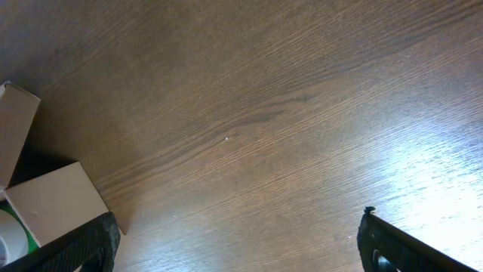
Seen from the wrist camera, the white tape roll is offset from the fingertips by 30.6 cm to the left.
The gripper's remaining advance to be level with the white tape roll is 16.5 cm.
